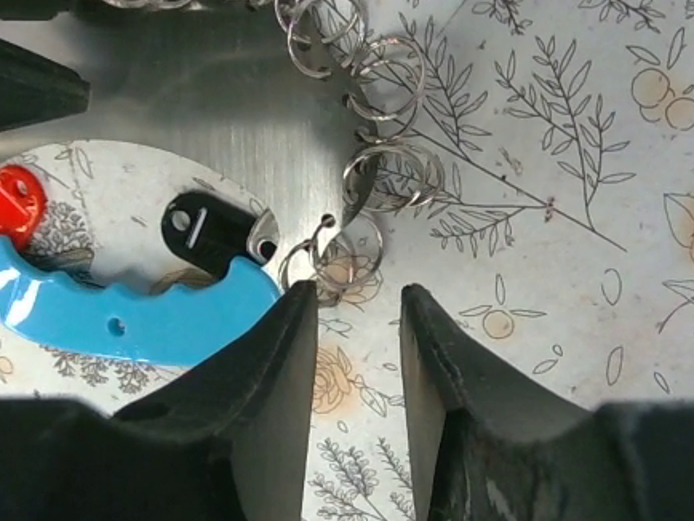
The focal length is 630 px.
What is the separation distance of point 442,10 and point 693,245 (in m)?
0.090

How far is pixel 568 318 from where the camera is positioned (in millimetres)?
179

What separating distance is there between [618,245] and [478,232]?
0.123 ft

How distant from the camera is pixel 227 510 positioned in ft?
0.191

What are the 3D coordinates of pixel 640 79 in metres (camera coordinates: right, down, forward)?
(0.073, -0.045, 0.151)

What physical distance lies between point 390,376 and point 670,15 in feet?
0.421

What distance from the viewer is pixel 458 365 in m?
0.094

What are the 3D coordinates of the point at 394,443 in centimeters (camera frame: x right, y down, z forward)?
(1.6, 6.0, 21.1)

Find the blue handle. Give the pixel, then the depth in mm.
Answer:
(117, 307), 206 mm

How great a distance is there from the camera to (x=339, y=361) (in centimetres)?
20.5

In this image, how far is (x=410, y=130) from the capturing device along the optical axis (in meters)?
0.171

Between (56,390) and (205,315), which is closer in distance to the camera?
(205,315)

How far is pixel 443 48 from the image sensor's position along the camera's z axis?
0.161m

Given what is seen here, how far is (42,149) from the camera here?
0.205 metres

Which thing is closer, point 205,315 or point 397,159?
point 397,159

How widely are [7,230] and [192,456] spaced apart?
0.204m

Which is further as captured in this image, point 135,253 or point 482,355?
point 135,253

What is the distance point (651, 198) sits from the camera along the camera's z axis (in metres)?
0.161

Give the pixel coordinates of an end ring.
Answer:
(347, 254)
